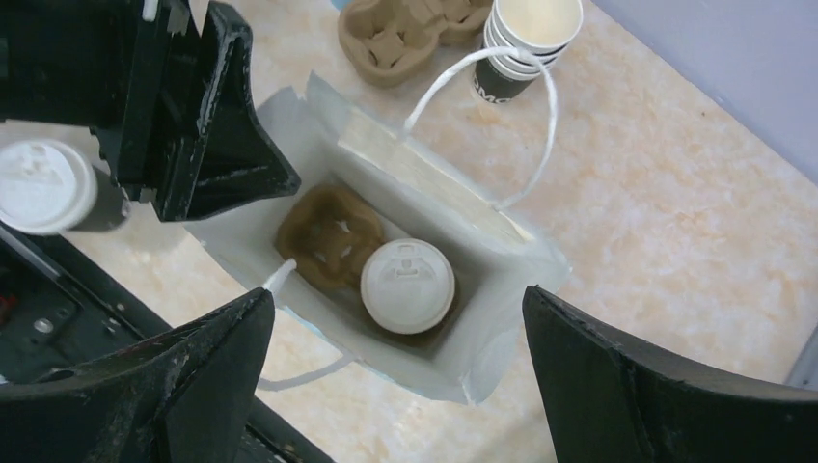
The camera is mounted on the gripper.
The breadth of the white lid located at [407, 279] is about 3 inches.
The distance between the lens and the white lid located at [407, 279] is 15 inches.
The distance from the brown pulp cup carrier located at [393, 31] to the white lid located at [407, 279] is 13 inches.
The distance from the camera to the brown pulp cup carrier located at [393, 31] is 21 inches.
